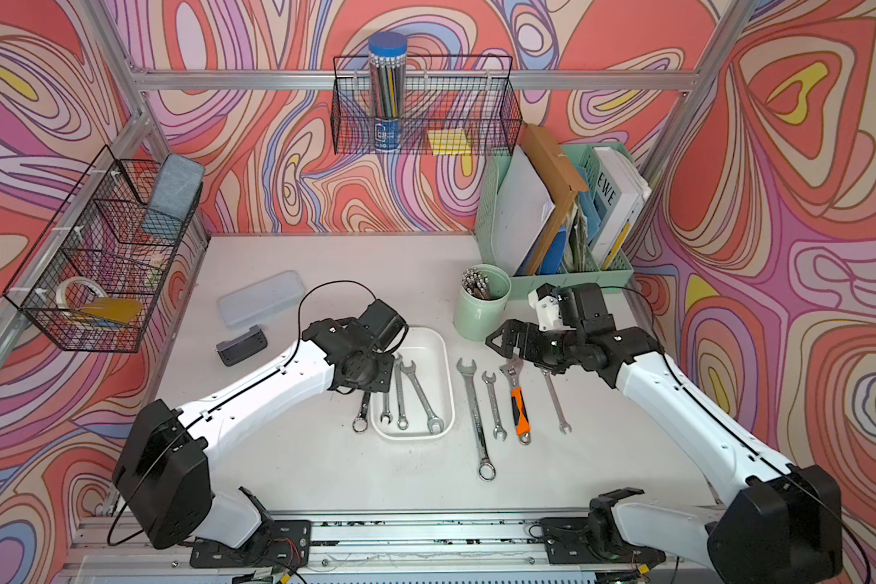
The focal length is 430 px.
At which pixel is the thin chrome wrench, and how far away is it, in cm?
(563, 426), 88.1 cm
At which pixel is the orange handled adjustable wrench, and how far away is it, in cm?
(519, 407), 89.7 cm
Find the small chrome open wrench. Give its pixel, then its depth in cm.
(499, 431), 87.8 cm
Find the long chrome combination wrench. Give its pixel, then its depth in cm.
(486, 470), 82.9 cm
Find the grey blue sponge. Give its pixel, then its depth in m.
(179, 182), 0.820 m
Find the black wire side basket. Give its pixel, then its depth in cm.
(112, 245), 82.3 cm
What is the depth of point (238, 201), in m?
1.172
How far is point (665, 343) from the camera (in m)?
1.054
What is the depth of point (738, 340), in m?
0.828
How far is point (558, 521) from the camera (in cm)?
76.4
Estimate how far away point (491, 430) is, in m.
0.880
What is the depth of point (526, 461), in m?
0.851
